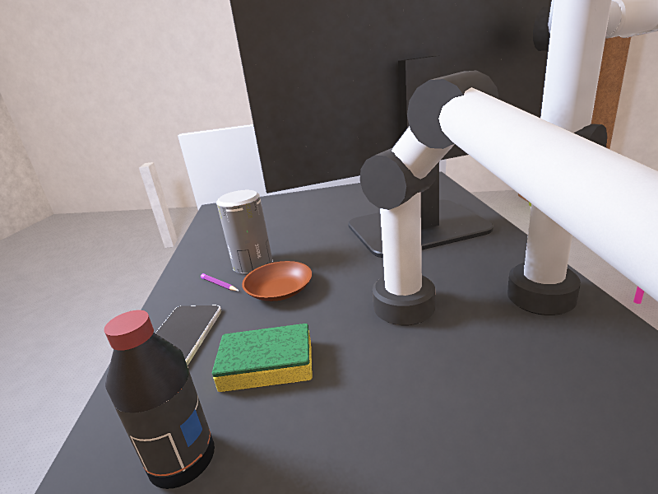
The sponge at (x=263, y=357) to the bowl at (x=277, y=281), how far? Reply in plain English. The sponge at (x=263, y=357) and the bowl at (x=277, y=281) are 19.8 cm apart.
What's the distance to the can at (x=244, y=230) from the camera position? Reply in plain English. Looking through the camera, the can at (x=244, y=230) is about 60.3 cm away.
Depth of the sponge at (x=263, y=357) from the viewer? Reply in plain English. From the viewpoint of this photo, the sponge at (x=263, y=357) is 41.6 cm away.
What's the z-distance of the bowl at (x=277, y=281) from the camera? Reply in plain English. Looking through the camera, the bowl at (x=277, y=281) is about 60.3 cm away.
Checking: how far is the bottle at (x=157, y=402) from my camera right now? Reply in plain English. The depth at the bottle at (x=157, y=402) is 29.0 cm.
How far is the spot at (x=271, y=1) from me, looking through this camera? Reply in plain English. Seen from the camera, the spot at (x=271, y=1) lies at a depth of 52.4 cm.
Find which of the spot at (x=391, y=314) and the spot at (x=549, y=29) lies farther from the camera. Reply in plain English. Of the spot at (x=391, y=314) and the spot at (x=549, y=29), the one farther from the camera is the spot at (x=549, y=29).
